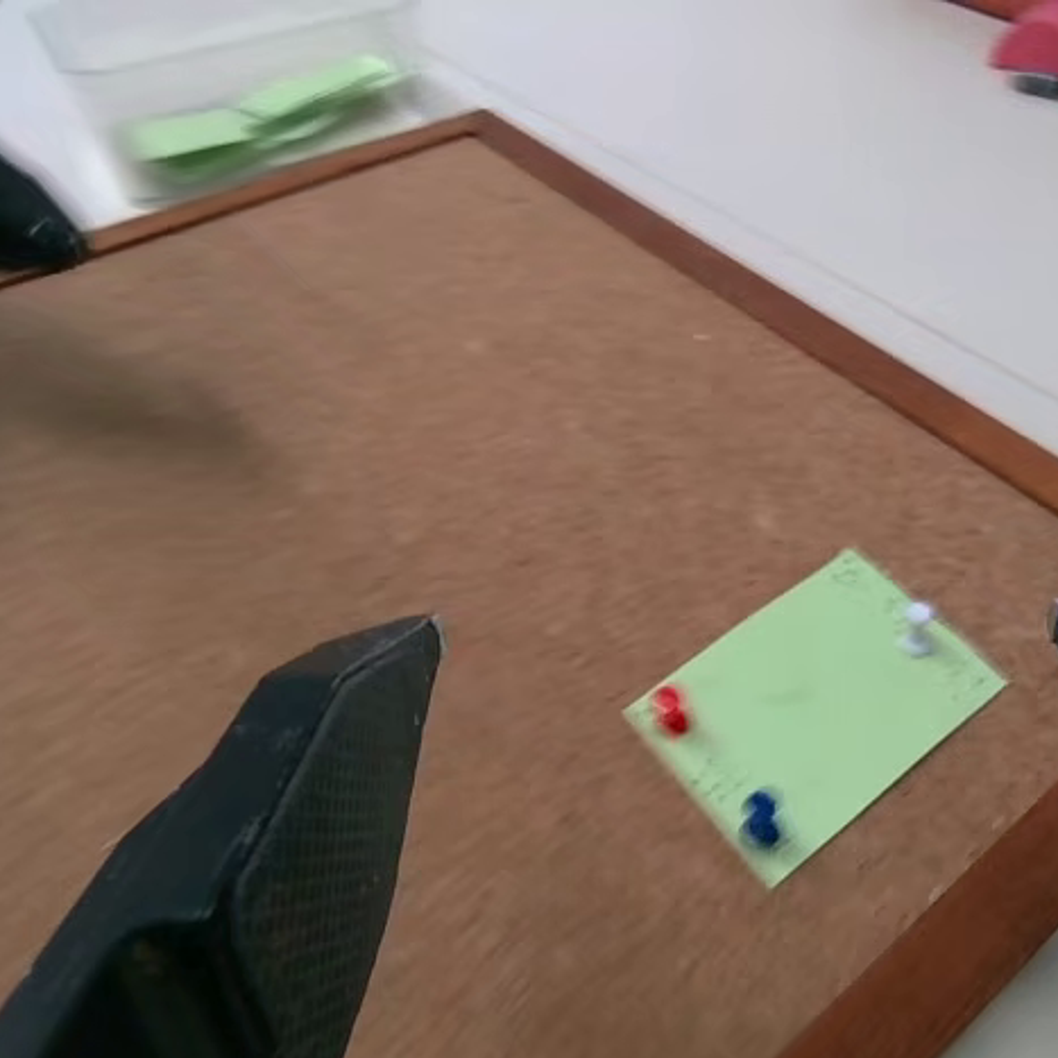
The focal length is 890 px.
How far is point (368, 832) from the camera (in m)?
0.080
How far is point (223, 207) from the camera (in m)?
0.358
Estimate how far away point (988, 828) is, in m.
0.181
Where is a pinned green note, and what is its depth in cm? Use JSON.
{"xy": [823, 703], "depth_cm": 20.1}
